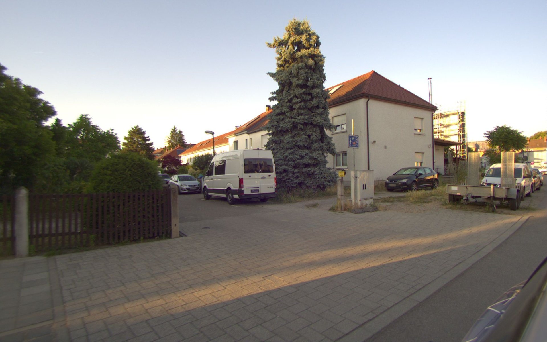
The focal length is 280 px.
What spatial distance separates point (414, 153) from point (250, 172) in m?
14.7

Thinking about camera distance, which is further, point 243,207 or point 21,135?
point 243,207

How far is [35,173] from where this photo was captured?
9.43 meters

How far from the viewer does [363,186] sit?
1061cm

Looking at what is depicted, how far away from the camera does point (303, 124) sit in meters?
16.4

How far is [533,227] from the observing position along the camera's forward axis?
7.23m

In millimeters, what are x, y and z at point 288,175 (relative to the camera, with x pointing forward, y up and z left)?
(16070, -397, -1055)

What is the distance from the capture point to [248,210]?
11.2 metres

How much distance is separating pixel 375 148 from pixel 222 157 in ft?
34.6

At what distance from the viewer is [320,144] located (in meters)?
16.5

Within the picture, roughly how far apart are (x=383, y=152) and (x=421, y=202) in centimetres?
777

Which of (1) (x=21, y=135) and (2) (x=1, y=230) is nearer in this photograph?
(2) (x=1, y=230)

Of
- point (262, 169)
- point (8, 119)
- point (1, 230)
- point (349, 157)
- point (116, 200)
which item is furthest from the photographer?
point (349, 157)

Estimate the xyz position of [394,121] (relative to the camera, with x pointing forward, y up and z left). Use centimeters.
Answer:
(2018, 319, -891)

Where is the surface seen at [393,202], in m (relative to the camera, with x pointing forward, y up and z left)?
(12.17, -1.44, -5.34)

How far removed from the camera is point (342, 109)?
2017cm

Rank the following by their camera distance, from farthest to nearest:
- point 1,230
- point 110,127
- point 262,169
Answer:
point 110,127
point 262,169
point 1,230

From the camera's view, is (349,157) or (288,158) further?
(349,157)

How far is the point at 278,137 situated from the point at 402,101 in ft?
34.1

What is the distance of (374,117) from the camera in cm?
1896

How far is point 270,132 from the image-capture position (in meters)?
17.7

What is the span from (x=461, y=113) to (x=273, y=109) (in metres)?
53.3

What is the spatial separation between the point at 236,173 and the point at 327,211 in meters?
4.69
